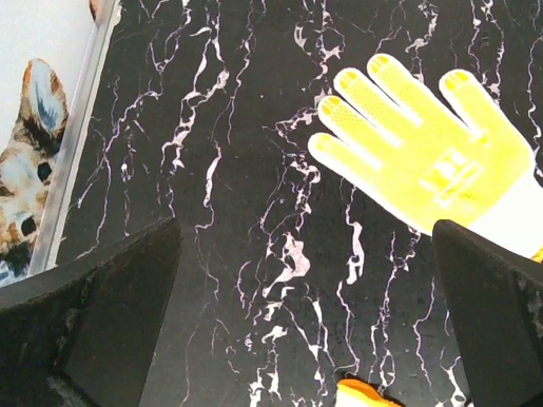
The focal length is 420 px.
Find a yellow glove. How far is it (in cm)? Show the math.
Location: (429, 165)
Edges: (405, 221), (491, 100)
Span in the image = √((491 - 405)² + (221 - 100)²) = 148 px
True span ≈ 13.2 cm
Distance = focal length · true span / span in the image = 420 · 13.2 / 148 = 37.5 cm
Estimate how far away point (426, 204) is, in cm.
34.8
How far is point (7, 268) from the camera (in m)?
0.423
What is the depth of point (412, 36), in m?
0.393
